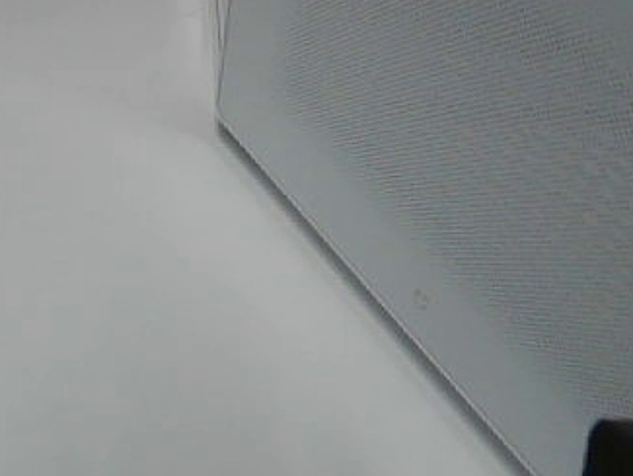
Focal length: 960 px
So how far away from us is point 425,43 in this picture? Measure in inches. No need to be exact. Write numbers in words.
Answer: sixteen inches
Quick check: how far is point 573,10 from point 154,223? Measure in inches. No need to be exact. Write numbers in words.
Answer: ten inches
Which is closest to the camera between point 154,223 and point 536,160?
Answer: point 536,160
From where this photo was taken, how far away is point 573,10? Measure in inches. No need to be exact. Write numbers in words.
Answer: thirteen inches
